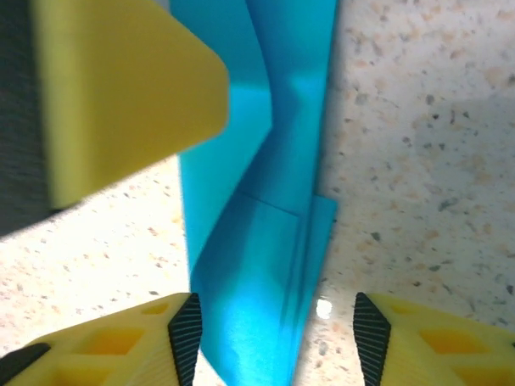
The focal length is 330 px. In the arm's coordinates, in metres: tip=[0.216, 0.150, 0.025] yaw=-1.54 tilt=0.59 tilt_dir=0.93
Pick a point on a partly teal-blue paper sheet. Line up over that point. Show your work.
Partly teal-blue paper sheet: pixel (259, 226)
Going straight down, the gripper lands at: (304, 284)
Gap right in the picture ≈ -0.016 m
Gap up in the picture ≈ 0.018 m
Picture right, in the arm's axes = (cos(yaw), sin(yaw)) = (cos(-1.54), sin(-1.54)) = (0.031, -1.000)
Picture up, in the arm's axes = (-sin(yaw), cos(yaw)) = (1.000, 0.031)
Move = gap right · picture right + gap up · picture up = -0.016 · (0.031, -1.000) + 0.018 · (1.000, 0.031) = (0.018, 0.017) m
New position = tip + move = (0.216, 0.150) + (0.018, 0.017) = (0.234, 0.167) m
Distance to move = √(0.018² + 0.017²) = 0.025 m
Lined up before moving (within 0.02 m)? 0.025 ≥ 0.02, so no
